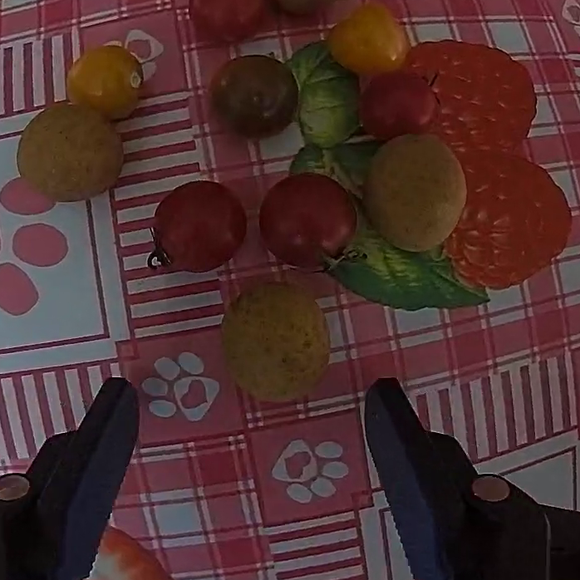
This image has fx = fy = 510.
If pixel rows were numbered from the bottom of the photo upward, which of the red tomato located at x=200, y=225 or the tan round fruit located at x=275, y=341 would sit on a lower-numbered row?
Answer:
the tan round fruit
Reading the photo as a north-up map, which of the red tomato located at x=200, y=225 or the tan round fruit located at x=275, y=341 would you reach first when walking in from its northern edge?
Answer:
the red tomato
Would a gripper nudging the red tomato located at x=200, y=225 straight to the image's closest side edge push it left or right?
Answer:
left
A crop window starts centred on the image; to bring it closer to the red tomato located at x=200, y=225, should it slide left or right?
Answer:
left
